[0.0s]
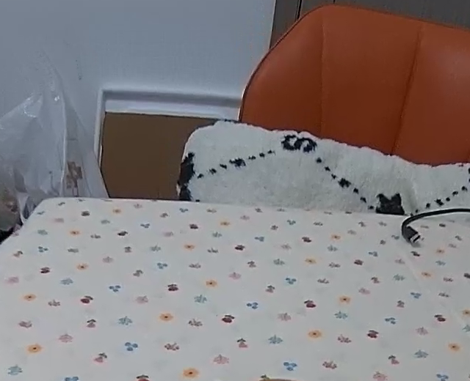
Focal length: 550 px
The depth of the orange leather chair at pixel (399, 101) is eighty-five centimetres.
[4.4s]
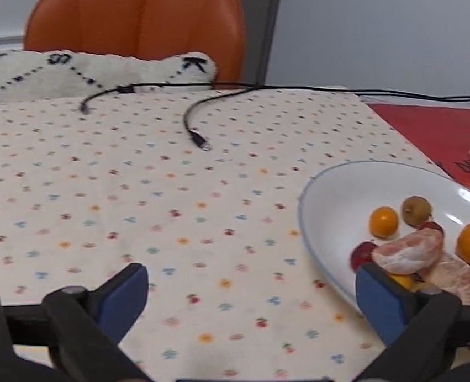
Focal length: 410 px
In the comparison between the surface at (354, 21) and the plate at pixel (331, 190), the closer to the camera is the plate at pixel (331, 190).
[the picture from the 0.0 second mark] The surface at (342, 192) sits seventy-five centimetres from the camera.
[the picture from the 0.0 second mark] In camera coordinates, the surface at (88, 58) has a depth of one hundred sixty centimetres.
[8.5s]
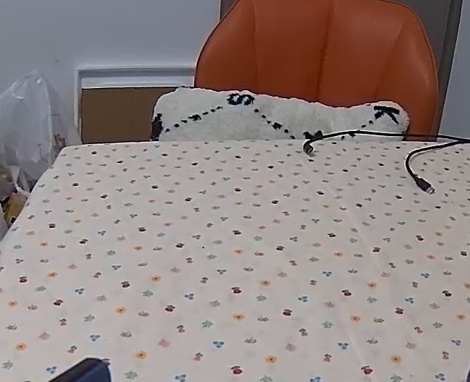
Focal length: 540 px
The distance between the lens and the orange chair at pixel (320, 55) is one hundred eight centimetres.
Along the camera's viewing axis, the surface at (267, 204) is fifty-six centimetres out.
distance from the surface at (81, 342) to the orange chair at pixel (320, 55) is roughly eighty-six centimetres
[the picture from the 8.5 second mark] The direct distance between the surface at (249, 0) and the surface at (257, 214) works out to sixty-eight centimetres.
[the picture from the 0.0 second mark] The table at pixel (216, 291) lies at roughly thirty-five centimetres from the camera.
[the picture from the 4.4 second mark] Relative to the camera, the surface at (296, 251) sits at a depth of thirty-one centimetres.
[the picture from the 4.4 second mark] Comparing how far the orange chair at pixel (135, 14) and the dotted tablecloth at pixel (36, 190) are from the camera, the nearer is the dotted tablecloth.
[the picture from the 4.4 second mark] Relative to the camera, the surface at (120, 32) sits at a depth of eighty-three centimetres.
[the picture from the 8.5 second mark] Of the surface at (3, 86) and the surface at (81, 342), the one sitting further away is the surface at (3, 86).
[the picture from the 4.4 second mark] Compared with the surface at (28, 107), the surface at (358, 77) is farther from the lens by eighty-five centimetres.
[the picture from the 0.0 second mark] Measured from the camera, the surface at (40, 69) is one hundred sixty centimetres away.
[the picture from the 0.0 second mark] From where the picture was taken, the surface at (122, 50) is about one hundred sixty centimetres away.
